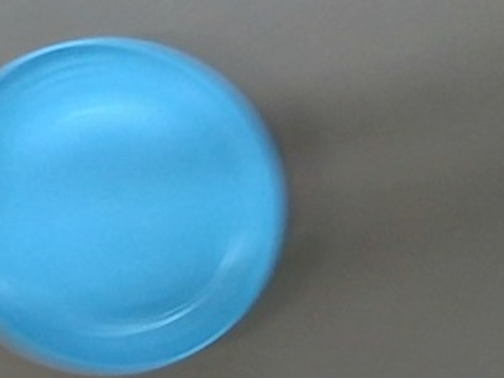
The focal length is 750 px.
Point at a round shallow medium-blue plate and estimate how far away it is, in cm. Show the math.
Pixel: (107, 196)
Endpoints: (106, 39), (106, 373)
Span in the image = 373 - 39 = 334 px
Actual span ≈ 19.6 cm
Depth = focal length × actual span / span in the image = 750 × 19.6 / 334 = 44.0 cm
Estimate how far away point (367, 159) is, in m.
0.444
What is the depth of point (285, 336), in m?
0.482
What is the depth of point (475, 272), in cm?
46.7
